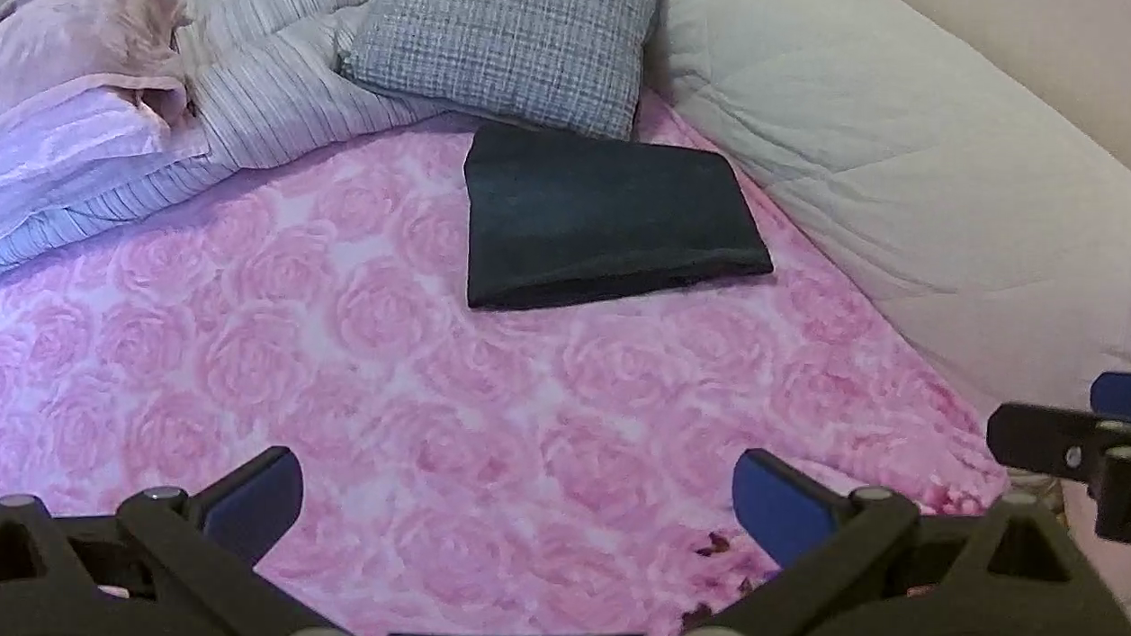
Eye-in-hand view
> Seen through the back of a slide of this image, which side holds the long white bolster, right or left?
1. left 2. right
1
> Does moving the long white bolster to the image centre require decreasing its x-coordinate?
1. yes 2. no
1
